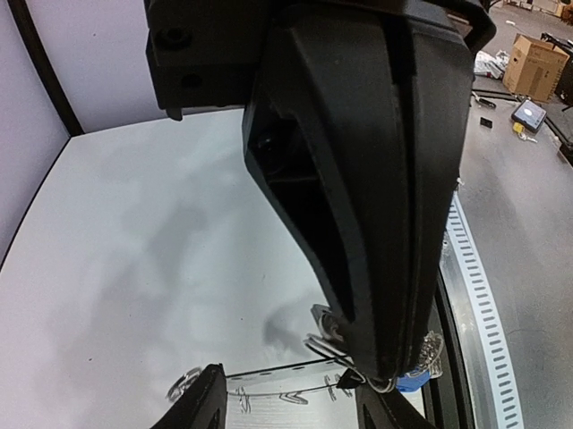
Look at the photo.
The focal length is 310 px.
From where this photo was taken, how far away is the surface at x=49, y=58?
21.6 inches
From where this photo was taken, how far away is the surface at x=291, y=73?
2.0 inches
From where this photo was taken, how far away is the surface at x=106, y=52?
22.1 inches
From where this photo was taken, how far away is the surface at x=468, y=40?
2.9 inches
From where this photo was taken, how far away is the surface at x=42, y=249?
17.4 inches
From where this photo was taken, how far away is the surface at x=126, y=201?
19.4 inches
